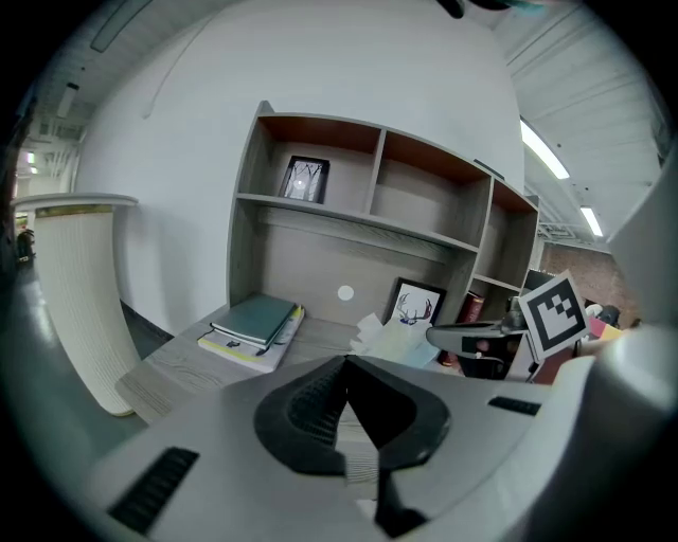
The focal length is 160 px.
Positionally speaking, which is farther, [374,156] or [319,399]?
[374,156]

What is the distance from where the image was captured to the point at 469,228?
0.37 m

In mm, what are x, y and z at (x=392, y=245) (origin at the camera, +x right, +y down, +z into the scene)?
(150, -83, 453)

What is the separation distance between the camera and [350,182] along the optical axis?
42.6 centimetres

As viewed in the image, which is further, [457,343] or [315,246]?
[315,246]

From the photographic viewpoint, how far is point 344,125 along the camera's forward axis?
28.8 centimetres

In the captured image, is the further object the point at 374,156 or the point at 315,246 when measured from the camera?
the point at 315,246

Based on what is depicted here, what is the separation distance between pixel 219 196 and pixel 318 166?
35.0 cm

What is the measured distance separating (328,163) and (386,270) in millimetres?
361

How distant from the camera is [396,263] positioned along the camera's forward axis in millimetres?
476

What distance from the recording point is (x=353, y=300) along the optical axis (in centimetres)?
50.6

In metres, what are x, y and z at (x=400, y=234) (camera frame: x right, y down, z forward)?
(0.172, -0.113, 0.440)

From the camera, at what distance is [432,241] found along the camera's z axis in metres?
0.42

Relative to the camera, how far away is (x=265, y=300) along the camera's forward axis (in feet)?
1.55

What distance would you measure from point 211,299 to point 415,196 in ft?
2.65

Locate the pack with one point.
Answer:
(400, 340)

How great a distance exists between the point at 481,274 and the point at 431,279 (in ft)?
0.71

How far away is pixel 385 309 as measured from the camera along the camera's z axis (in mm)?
513
